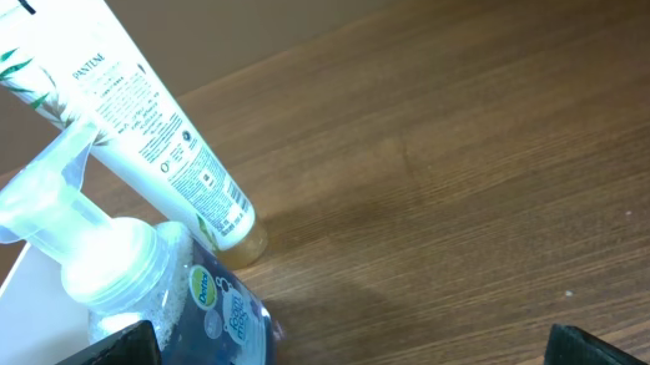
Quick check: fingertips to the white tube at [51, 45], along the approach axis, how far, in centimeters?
13.9 cm

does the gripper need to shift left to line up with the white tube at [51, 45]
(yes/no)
yes

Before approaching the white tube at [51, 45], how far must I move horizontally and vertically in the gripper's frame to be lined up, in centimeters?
left by 15.6 cm, up by 5.6 cm

